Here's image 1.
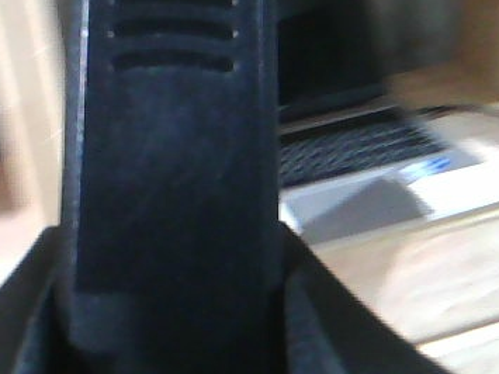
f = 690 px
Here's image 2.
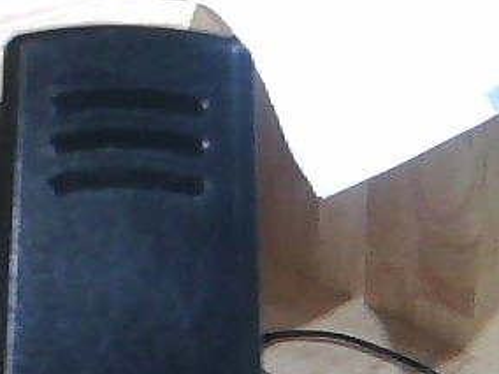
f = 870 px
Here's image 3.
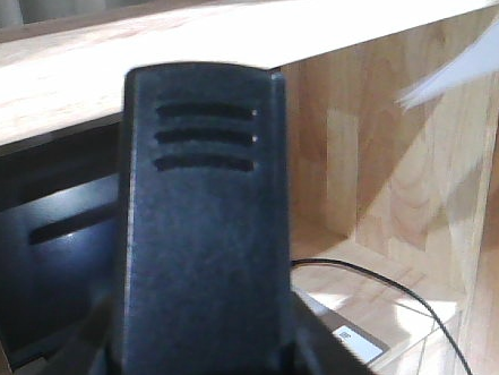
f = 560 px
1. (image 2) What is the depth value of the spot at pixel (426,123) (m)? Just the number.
0.359
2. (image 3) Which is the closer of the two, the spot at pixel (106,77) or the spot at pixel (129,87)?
spot at pixel (129,87)
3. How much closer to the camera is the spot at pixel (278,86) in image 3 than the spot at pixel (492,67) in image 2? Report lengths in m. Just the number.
0.284
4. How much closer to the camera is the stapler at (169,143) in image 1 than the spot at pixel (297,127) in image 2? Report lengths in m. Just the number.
0.231
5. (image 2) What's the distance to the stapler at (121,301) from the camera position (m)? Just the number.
0.099
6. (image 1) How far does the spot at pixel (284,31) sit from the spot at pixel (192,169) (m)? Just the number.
0.704
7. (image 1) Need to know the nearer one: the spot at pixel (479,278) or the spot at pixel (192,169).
spot at pixel (192,169)
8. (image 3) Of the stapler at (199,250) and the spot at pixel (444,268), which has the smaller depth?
stapler at (199,250)
